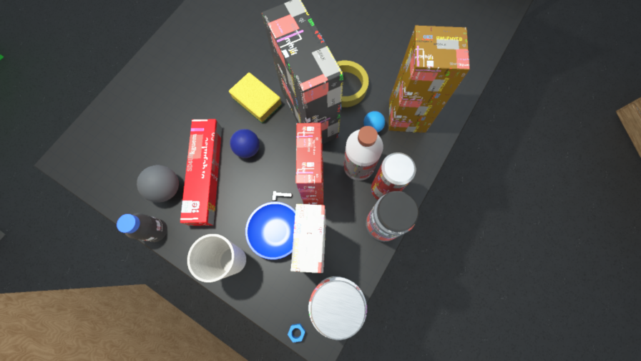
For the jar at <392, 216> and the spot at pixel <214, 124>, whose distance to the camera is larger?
That would be the spot at pixel <214, 124>.

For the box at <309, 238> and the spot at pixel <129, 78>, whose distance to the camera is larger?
That would be the spot at pixel <129, 78>.

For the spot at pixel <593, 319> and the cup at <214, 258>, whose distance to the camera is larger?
That would be the spot at pixel <593, 319>.

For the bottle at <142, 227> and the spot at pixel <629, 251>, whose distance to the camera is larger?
That would be the spot at pixel <629, 251>.

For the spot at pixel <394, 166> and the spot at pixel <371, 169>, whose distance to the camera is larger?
That would be the spot at pixel <371, 169>.

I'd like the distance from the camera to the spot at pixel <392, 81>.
0.678 m from the camera.

